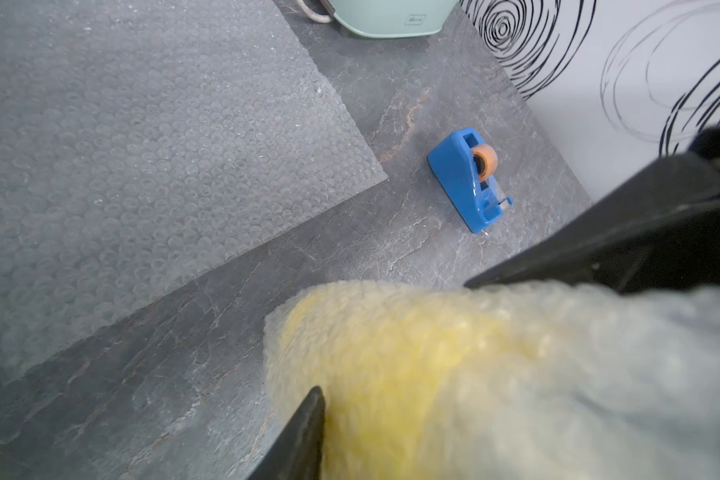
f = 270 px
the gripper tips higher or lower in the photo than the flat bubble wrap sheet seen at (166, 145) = Lower
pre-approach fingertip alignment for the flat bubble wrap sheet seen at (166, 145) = Left: 17 centimetres, then up: 6 centimetres
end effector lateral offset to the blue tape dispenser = Right: 11 centimetres
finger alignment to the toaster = Right: 1 centimetre, then up: 17 centimetres
